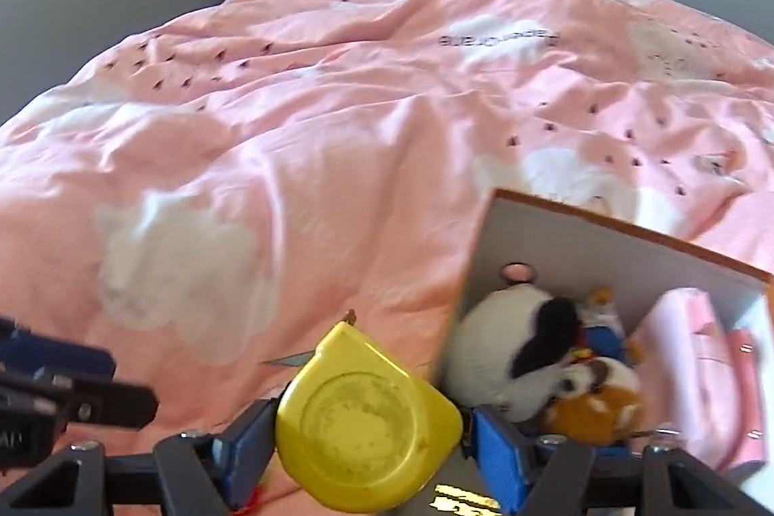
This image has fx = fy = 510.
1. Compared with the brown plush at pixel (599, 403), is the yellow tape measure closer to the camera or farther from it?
closer
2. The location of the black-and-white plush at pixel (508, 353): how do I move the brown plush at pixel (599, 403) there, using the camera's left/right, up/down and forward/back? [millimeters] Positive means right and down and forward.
-59, -32, +1
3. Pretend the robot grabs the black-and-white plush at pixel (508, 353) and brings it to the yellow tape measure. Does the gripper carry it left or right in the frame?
left
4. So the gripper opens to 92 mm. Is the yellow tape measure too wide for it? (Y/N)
N.
